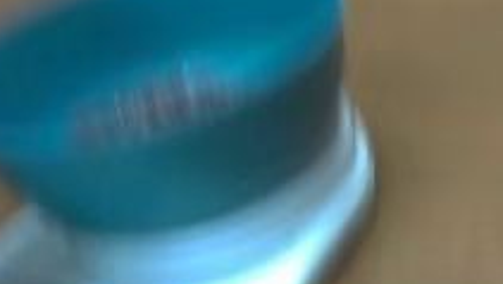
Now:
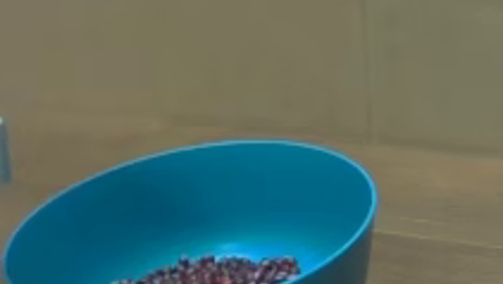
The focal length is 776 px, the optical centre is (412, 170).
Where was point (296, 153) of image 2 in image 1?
out of view
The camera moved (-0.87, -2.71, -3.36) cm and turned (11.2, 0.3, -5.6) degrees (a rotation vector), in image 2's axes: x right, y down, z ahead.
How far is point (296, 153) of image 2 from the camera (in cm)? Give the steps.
Same point in image 1: out of view, so can't triangulate
Estimated depth ~ 41.9 cm
